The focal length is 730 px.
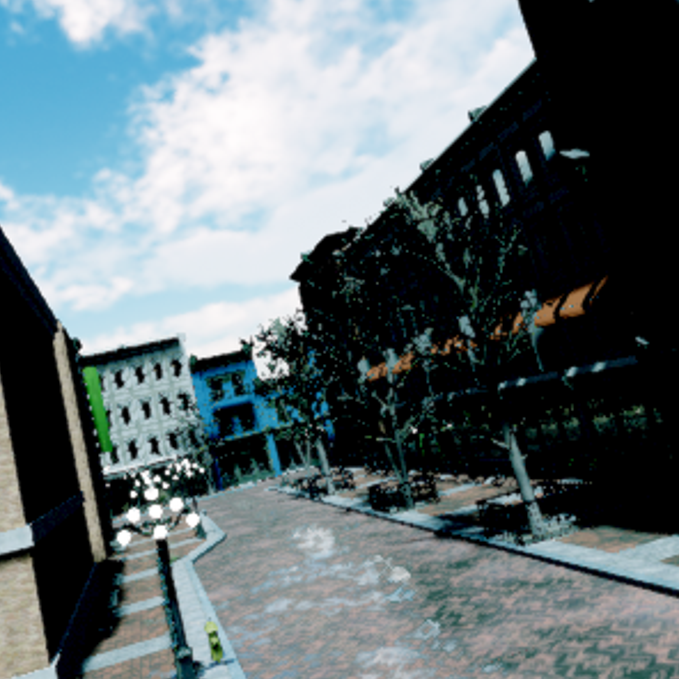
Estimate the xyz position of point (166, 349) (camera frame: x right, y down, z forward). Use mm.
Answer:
(-15145, 696, 61968)

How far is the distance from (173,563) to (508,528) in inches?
553

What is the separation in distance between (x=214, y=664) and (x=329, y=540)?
12199mm

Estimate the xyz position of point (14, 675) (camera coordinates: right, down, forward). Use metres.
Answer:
(-6.21, 6.32, 13.76)

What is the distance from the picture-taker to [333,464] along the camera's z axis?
205ft

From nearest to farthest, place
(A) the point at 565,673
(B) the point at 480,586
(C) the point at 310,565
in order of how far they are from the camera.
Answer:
1. (A) the point at 565,673
2. (B) the point at 480,586
3. (C) the point at 310,565

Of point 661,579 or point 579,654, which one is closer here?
point 579,654

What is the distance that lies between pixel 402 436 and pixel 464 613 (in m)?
14.2

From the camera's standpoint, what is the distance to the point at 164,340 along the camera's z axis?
61431 mm

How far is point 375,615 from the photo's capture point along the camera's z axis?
16.3 meters

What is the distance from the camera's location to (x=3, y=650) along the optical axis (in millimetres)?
13753

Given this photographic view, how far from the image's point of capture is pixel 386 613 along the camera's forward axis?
1634 cm

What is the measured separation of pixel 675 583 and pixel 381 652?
5263 millimetres

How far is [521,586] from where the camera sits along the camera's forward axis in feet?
53.3

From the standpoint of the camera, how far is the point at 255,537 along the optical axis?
103 ft

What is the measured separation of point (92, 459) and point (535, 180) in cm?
2692

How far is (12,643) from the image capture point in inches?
544

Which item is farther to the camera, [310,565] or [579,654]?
[310,565]

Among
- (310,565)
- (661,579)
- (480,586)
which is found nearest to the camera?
(661,579)

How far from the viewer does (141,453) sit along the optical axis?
60326 millimetres

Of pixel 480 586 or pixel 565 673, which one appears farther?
pixel 480 586

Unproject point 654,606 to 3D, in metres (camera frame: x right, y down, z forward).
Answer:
(5.20, 4.43, 13.40)

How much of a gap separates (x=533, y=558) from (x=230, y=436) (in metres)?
46.2
